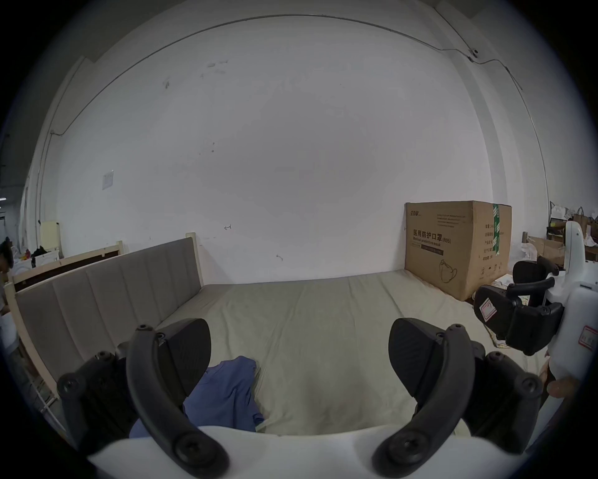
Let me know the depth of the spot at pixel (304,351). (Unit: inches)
19.8 inches.

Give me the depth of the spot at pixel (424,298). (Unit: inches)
28.3 inches.

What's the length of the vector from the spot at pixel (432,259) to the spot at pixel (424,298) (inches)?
11.6 inches.

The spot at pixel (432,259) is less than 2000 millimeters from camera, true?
Yes.

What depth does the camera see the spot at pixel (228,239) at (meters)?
1.117 meters.

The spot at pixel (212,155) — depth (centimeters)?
102.9 centimeters.

